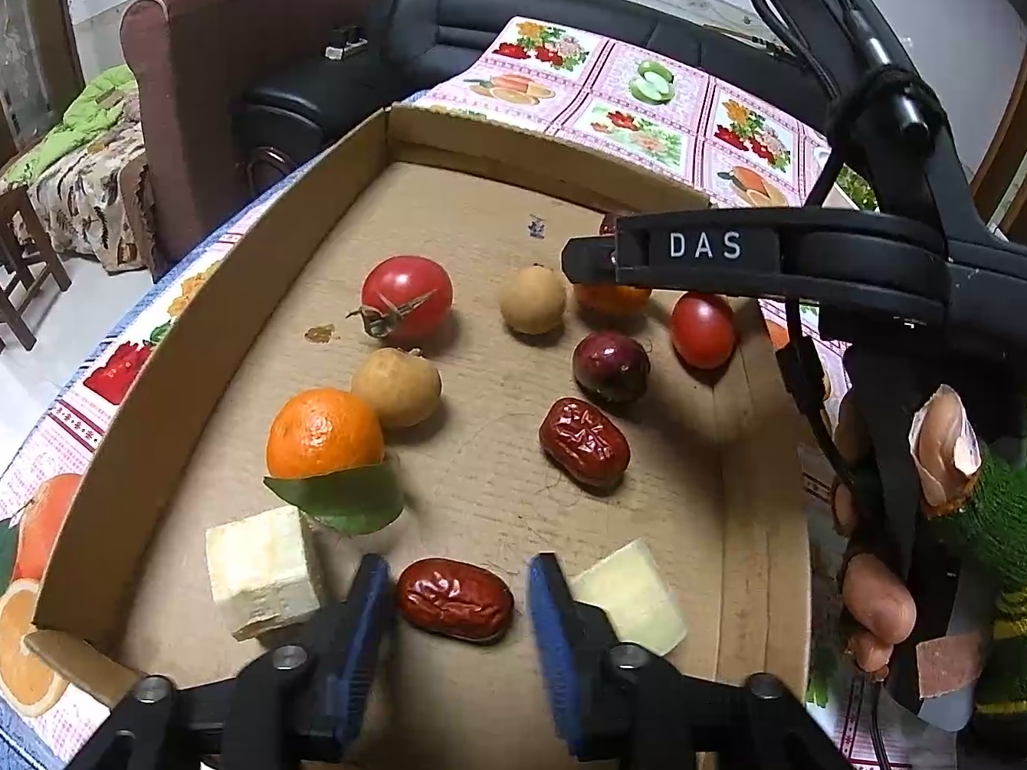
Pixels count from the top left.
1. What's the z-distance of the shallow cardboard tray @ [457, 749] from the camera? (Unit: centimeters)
11.0 centimeters.
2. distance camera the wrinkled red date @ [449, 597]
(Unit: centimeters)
11.5 centimeters.
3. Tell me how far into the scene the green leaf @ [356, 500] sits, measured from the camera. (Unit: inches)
4.6 inches.
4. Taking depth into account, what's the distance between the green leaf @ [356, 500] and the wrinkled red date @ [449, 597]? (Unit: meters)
0.034 meters.
